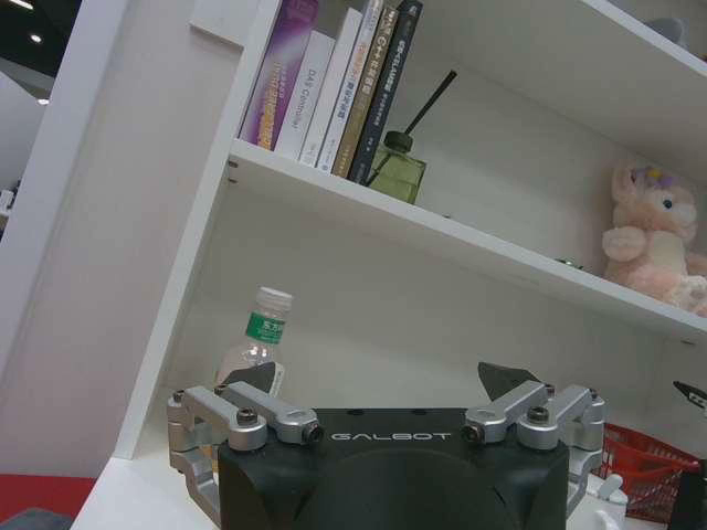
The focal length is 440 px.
Operator: does the small bottle at (255, 342) exceed 33 inches in distance from the camera
Reply YES or NO. It may not be in the frame, in which case answer null.
Robot: NO
